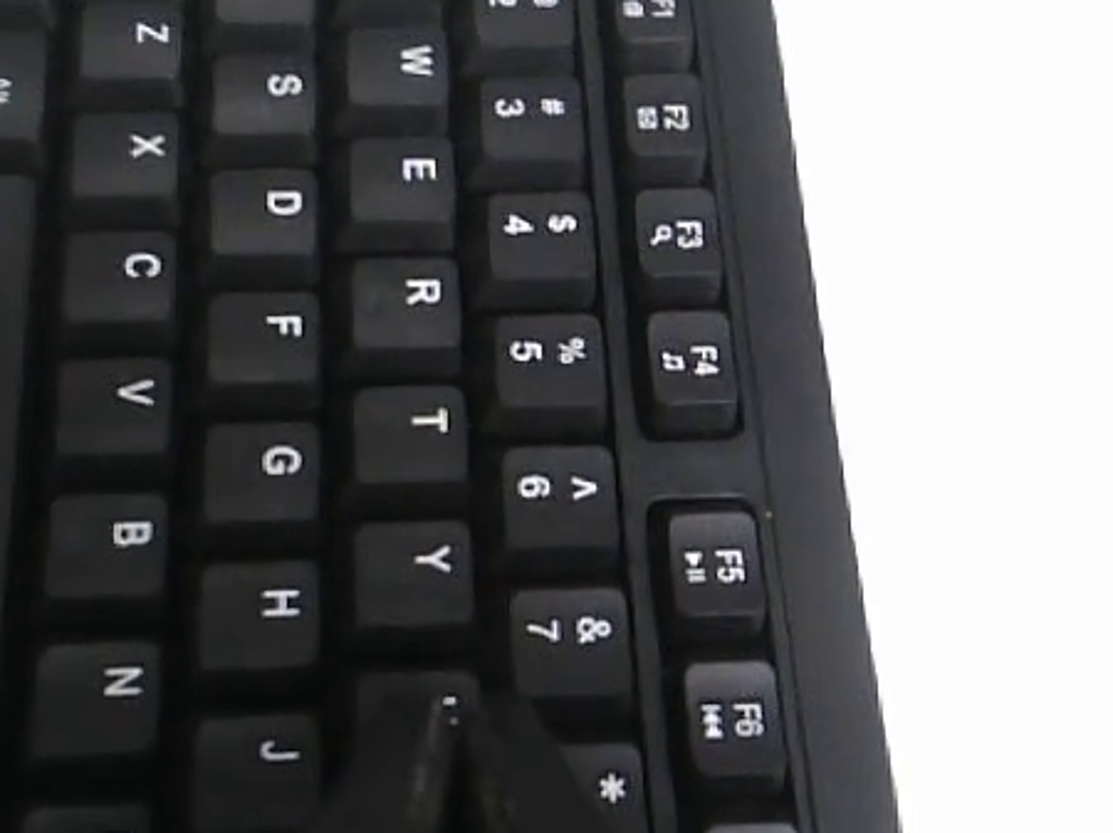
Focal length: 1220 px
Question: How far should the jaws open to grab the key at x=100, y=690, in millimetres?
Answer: 15 millimetres

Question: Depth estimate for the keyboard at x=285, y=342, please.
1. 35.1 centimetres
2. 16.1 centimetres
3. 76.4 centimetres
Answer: 2

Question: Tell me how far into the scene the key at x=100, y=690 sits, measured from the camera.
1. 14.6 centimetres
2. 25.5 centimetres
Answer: 1

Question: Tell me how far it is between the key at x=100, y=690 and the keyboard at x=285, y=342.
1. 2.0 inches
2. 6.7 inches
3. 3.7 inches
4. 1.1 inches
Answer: 1

